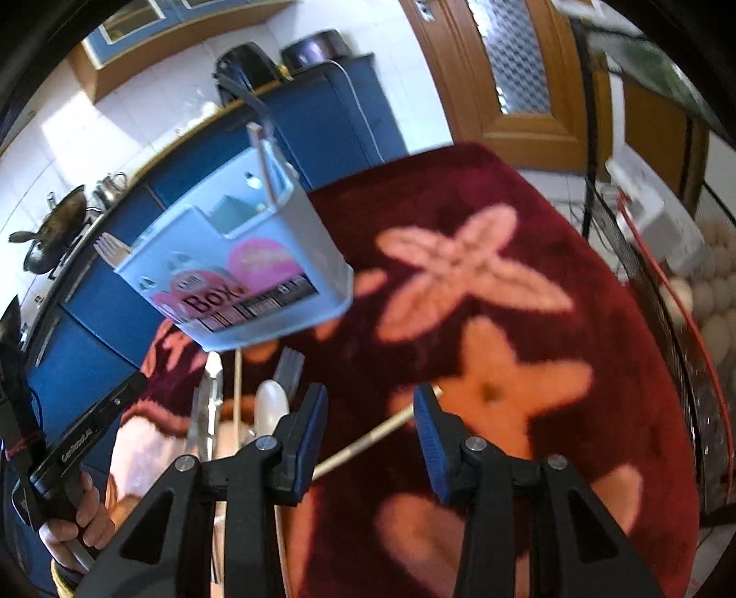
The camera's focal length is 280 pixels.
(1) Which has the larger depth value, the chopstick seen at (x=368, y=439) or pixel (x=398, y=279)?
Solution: pixel (x=398, y=279)
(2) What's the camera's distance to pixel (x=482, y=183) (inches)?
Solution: 10.7
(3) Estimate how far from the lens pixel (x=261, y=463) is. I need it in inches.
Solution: 2.7
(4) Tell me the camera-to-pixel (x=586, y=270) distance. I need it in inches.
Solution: 6.3
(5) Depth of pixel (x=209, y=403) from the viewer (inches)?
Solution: 8.3
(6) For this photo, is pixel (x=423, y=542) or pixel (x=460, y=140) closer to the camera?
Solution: pixel (x=423, y=542)
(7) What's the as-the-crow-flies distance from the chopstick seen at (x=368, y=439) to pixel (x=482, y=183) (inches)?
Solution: 11.1
